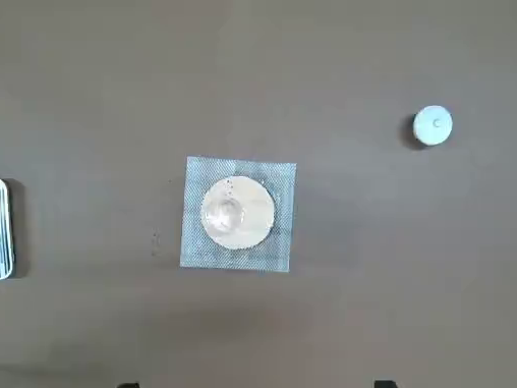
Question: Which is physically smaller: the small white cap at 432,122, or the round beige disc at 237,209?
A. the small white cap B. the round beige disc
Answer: A

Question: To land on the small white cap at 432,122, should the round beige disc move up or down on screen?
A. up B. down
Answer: A

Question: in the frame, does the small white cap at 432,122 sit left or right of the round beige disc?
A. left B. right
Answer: B

